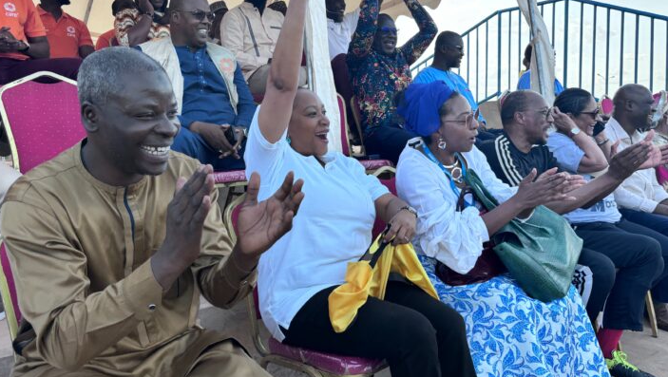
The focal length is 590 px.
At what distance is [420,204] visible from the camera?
2773 mm

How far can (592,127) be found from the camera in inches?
167

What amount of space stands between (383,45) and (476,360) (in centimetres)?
308

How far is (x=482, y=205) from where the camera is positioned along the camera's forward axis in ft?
9.82

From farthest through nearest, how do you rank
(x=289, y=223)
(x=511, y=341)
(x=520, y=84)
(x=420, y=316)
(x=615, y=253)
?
(x=520, y=84), (x=615, y=253), (x=511, y=341), (x=420, y=316), (x=289, y=223)

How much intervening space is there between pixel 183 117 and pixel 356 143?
67.6 inches

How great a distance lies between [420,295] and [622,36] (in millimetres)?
7442

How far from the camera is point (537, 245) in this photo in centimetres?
280

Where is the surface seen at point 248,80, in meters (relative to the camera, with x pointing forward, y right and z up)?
(4.59, -0.66, 0.84)

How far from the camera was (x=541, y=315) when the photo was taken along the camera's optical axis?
2.63m

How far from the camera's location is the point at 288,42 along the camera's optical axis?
2.36m

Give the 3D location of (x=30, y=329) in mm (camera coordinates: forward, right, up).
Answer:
(1612, -826, -386)

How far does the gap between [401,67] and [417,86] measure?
5.91 feet

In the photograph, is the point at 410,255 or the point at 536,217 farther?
the point at 536,217

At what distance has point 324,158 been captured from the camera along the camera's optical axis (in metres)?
2.64

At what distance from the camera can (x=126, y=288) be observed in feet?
4.51

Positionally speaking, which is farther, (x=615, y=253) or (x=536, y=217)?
(x=615, y=253)

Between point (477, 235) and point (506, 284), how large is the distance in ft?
0.87

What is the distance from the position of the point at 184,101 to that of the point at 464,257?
6.57 feet

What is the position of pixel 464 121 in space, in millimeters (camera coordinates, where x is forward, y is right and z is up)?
(3015, 659, 342)

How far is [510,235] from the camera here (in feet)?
9.28

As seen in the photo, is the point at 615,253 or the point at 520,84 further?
the point at 520,84

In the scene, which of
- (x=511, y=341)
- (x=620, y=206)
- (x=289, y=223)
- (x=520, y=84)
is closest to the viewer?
(x=289, y=223)
